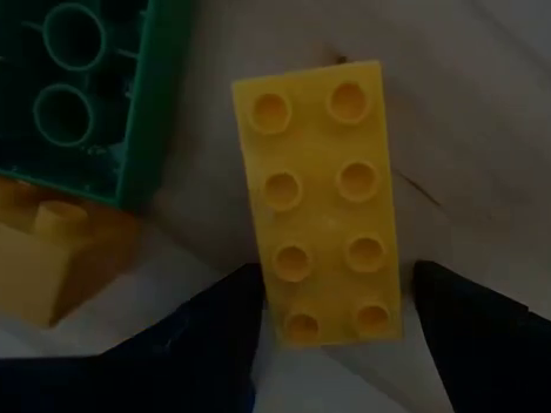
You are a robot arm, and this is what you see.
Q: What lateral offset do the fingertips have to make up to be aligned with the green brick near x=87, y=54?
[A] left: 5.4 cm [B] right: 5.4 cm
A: [A]
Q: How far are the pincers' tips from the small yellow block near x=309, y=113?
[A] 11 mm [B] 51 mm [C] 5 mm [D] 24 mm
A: [B]
